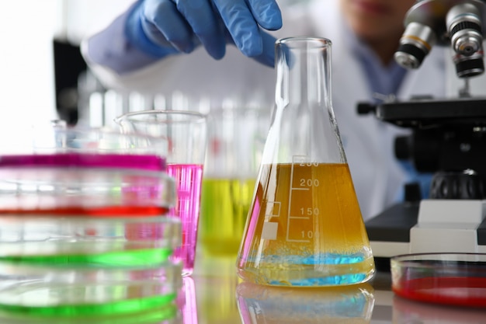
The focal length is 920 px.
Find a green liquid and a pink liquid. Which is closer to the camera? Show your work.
Green liquid: pixel (224, 214), depth ~ 76.8 cm
Pink liquid: pixel (187, 210), depth ~ 59.8 cm
Compare the depths: 59.8 < 76.8
Closer: pink liquid
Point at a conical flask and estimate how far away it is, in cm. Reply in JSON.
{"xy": [304, 184], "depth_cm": 54.7}
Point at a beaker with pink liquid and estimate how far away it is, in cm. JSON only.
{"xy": [178, 165], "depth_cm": 59.7}
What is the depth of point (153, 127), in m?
0.610
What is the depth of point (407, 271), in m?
0.534
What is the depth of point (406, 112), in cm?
69.5
